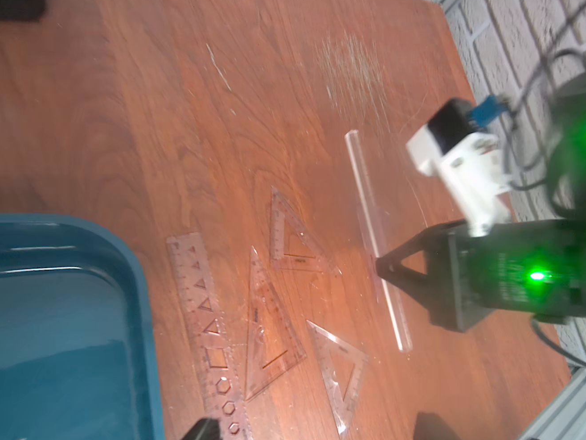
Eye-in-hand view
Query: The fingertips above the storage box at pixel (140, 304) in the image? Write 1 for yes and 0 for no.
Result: 0.
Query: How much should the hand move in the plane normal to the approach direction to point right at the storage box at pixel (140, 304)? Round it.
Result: Go 12 centimetres to the left and 3 centimetres down.
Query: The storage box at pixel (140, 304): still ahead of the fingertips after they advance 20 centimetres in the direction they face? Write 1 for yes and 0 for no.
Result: 0
